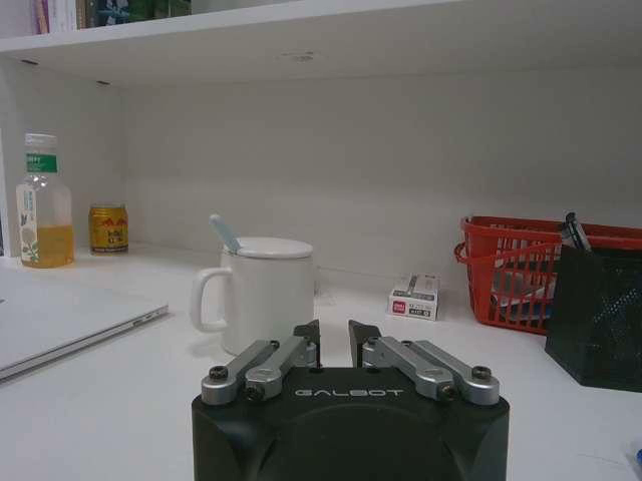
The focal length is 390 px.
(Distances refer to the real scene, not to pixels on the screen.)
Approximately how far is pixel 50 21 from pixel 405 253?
68.9cm

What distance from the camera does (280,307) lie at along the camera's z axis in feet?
1.11

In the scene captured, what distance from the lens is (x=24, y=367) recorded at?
295mm

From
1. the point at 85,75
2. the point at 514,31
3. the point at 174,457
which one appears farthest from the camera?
the point at 85,75

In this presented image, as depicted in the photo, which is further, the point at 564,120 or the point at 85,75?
the point at 85,75

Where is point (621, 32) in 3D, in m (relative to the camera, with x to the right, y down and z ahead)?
(0.319, -0.220, 0.407)

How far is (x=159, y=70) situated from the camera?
66.0cm

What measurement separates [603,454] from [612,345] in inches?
4.34

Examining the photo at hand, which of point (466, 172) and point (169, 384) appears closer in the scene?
point (169, 384)

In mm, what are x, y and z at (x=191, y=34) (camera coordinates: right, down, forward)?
(-155, -258, 480)

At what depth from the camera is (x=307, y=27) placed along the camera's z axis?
1.438ft

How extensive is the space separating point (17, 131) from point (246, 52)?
422 mm

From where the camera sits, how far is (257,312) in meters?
0.33

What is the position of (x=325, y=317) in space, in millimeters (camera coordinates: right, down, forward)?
(11, 87, 458)

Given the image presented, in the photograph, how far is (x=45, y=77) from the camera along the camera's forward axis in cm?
67.7

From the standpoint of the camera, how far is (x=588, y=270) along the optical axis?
32.8 centimetres

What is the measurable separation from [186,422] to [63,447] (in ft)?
0.22

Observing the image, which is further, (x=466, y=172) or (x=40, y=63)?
(x=40, y=63)

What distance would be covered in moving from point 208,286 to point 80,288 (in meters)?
0.16

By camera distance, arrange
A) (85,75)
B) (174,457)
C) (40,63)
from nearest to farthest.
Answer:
(174,457)
(40,63)
(85,75)

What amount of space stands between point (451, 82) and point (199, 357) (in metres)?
0.52

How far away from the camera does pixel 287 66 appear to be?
596mm

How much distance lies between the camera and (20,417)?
0.25 meters
